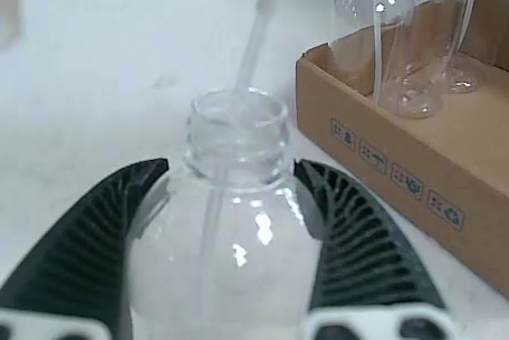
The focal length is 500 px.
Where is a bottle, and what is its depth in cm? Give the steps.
Pixel: (224, 238)
Edges: (130, 232), (323, 229)
Size in the image = sqrt((323 - 130)^2 + (232 - 229)^2) = 193 px
Physical size ≈ 4.1 cm
Depth = focal length * physical size / size in the image = 500 * 4.1 / 193 = 10.6 cm
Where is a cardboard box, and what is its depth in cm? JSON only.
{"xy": [508, 211], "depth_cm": 20.1}
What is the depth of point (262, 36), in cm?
43.6
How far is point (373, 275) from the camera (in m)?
0.089
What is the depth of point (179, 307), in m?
0.103
